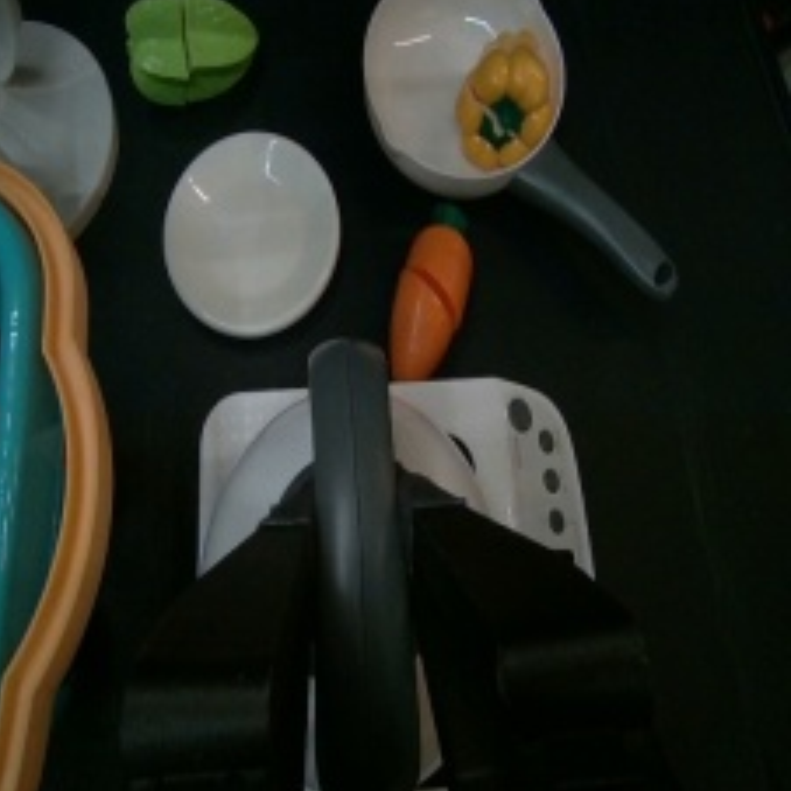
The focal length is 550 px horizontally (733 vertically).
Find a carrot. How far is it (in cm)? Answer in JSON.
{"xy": [435, 281], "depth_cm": 27.3}
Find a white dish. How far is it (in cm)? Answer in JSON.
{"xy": [250, 232], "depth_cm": 30.9}
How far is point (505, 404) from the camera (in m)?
0.257
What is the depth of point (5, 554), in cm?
15.2
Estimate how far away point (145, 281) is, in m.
0.306
